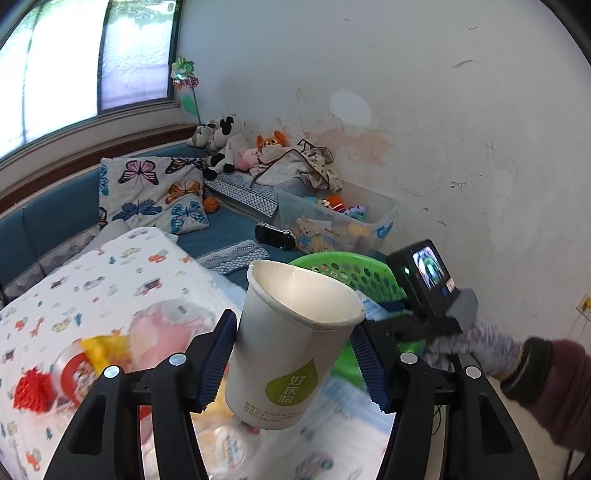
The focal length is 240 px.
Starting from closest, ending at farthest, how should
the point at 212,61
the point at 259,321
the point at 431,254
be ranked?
the point at 259,321, the point at 431,254, the point at 212,61

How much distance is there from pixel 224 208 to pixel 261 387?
1268 millimetres

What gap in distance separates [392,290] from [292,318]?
400 millimetres

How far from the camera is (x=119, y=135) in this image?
1318mm

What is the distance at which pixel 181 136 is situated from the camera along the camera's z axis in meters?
1.411

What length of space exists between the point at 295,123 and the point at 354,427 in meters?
1.177

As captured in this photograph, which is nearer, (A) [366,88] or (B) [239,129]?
(A) [366,88]

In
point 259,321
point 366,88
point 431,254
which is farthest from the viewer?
point 366,88

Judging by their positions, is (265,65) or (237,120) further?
(237,120)

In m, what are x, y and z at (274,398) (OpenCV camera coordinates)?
(-0.010, 0.076, 0.096)

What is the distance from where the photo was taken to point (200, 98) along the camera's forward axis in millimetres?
1402

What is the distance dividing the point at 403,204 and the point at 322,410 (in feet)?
2.848

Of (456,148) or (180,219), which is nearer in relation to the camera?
(456,148)

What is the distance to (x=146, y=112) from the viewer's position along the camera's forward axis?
56.01 inches

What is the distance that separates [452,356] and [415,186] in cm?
77.3

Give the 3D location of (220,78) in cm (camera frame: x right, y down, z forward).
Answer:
(-47.8, -106.3, 122.0)

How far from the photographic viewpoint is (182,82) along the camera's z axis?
1.082 metres

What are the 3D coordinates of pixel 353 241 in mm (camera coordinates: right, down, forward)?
(196, 4, 789)

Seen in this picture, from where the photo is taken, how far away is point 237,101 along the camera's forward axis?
122.4cm

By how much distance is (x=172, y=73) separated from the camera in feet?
3.450

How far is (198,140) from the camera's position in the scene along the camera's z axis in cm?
123.4

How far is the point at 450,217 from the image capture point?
783 mm

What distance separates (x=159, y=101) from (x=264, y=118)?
117.6 centimetres
